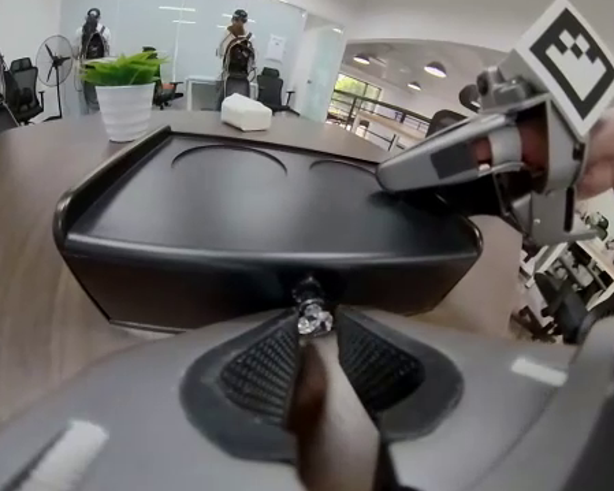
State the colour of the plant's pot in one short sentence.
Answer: The plant's pot is white.
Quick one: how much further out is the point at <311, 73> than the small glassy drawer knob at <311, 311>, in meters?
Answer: about 3.269 meters
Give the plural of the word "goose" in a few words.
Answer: The plural is "geese"
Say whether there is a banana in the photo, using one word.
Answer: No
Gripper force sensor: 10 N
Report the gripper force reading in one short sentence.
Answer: The gripper force reading is 10 N.
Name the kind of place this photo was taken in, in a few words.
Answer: An office
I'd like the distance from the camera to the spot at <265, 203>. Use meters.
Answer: about 0.111 meters
